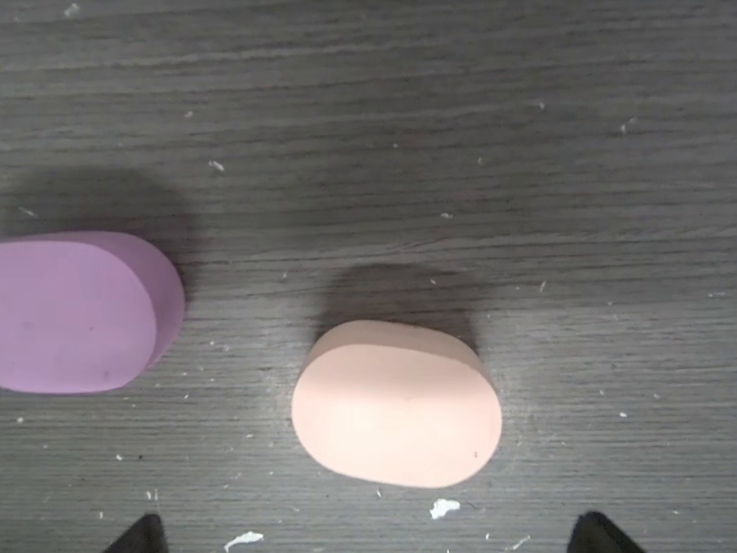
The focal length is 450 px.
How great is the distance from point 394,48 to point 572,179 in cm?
6.2

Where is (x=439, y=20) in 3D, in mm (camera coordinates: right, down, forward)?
(19, -64, 122)

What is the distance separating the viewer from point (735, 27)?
11.8 cm

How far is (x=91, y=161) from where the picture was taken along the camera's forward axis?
0.136m

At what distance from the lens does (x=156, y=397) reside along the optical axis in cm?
15.5

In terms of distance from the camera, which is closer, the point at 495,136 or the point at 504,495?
the point at 495,136

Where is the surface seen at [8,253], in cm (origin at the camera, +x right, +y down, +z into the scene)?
(-9.3, -0.5, 11.8)

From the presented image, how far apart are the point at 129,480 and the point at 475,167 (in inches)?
6.18

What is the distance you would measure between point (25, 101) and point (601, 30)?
162 mm

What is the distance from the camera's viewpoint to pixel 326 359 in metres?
0.123

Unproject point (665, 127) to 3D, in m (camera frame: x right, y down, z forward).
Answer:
(0.083, -0.039, 0.125)

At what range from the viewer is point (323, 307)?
144mm

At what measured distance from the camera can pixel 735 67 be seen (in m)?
0.121

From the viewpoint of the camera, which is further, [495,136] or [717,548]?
[717,548]

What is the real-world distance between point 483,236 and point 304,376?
6.5cm

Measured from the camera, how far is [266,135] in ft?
0.431

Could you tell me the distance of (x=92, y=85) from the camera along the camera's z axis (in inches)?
5.12

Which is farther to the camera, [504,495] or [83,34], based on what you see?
[504,495]

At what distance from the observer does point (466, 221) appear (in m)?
0.135

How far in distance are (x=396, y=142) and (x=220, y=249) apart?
2.42 inches

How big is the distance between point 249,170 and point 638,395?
0.141m
